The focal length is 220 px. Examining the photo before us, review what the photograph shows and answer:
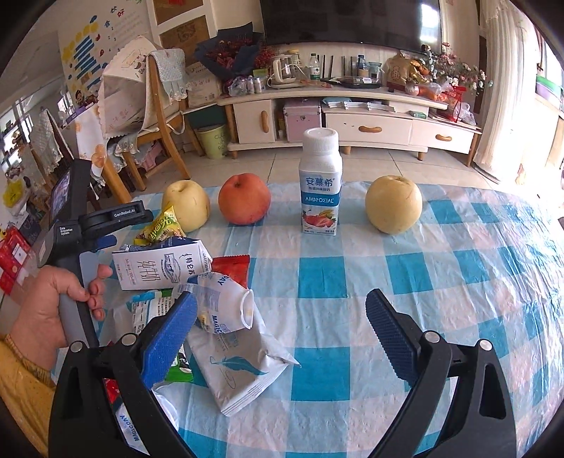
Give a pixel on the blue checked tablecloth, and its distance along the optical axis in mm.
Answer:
(440,288), 211 mm

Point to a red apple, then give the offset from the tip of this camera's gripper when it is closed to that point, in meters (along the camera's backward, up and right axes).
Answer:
(244, 198), offset (-0.160, 0.083, -0.054)

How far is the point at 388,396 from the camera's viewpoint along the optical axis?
14.5 centimetres

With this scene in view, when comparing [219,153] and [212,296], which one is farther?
[219,153]

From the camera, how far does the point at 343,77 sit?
1.132 m

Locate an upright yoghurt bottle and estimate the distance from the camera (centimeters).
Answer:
(320,183), 23.6 centimeters

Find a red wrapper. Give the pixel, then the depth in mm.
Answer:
(231,267), 271 mm

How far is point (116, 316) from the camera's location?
0.665 feet

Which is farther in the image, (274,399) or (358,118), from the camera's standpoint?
(358,118)

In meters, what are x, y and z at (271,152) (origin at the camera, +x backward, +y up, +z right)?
(-1.448, 0.565, -0.084)

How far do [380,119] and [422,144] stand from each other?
358 millimetres

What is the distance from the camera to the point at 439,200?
1.030 feet

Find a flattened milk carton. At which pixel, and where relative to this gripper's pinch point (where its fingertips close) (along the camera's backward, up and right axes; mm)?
(160,262), offset (-102, 1, -150)

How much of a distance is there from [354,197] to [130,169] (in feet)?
5.176

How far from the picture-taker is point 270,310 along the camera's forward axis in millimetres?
229

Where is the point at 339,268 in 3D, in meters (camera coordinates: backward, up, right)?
(-0.256, -0.042, 0.068)

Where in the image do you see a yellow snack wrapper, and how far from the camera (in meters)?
(160, 227), 0.257 meters

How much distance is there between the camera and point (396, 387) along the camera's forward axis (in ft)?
0.491

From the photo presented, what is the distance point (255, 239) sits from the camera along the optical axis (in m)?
0.304

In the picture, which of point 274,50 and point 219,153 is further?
point 219,153

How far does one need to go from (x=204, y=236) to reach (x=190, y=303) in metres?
0.232

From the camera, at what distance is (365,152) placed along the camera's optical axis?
4.457ft

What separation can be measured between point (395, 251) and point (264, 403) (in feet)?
0.780
